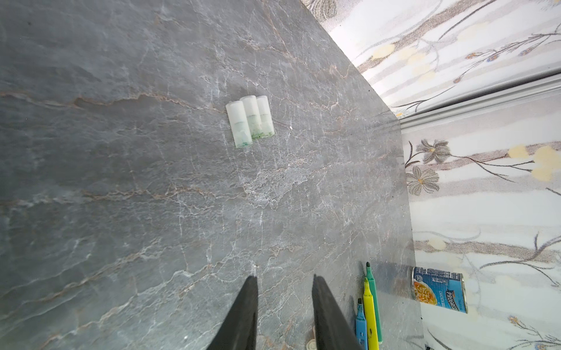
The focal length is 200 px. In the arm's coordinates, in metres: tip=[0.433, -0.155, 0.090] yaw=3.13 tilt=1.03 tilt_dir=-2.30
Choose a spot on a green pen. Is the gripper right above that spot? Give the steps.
Green pen: pixel (369, 270)
Spot straight below the gripper: (207, 264)
Error right in the picture ≈ 0.285 m
Error up in the picture ≈ -0.048 m
Picture right, in the arm's axes = (cos(yaw), sin(yaw)) = (cos(3.13), sin(3.13)) = (-1.000, 0.012)
Picture up, in the arm's axes = (-sin(yaw), cos(yaw)) = (-0.012, -1.000)
Move = error right × picture right + error up × picture up = 0.285 × (-1.000, 0.012) + (-0.048) × (-0.012, -1.000) = (-0.284, 0.051) m
Target = tip + move = (0.433, -0.155) + (-0.284, 0.051) = (0.149, -0.104) m
Distance to move = √((-0.284)² + 0.051²) = 0.289 m
Lined up (within 0.02 m)? 0.289 ≥ 0.02, so no
